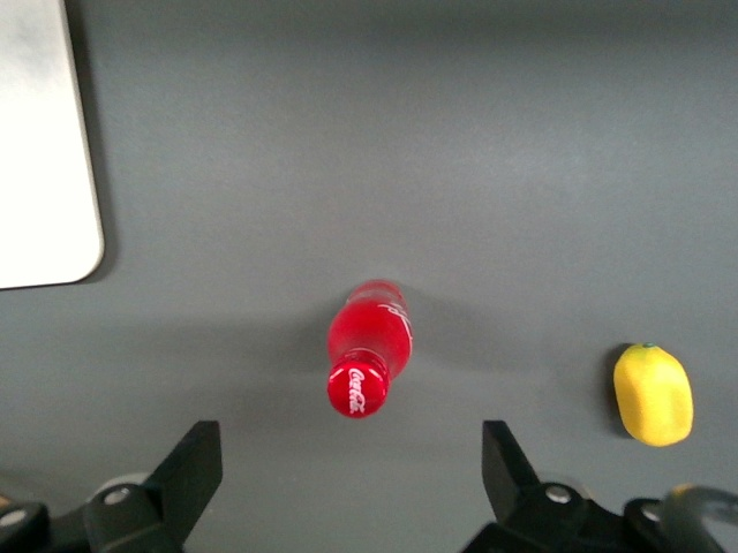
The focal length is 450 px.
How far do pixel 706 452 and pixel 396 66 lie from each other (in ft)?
1.371

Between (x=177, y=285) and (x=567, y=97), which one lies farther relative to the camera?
(x=177, y=285)

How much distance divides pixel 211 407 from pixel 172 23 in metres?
0.327

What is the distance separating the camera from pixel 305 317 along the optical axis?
38.2cm

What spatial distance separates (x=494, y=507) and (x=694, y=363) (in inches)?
13.51

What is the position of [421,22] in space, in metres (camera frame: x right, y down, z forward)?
(0.037, -0.201, 0.349)

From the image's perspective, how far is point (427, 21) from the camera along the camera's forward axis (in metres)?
0.348

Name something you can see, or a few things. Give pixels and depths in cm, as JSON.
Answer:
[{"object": "coke bottle", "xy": [369, 346], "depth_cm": 22.1}]

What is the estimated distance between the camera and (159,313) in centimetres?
38.9

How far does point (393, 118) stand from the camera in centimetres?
35.8

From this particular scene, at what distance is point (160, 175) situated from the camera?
1.228 feet

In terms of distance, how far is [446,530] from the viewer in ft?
1.310

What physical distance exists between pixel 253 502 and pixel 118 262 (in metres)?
0.249

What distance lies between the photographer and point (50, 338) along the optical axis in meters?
0.397

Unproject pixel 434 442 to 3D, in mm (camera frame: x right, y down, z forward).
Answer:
(52, 146, 390)

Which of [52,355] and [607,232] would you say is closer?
[607,232]

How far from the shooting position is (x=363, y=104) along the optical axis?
358 millimetres

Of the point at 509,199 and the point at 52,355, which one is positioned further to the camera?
the point at 52,355
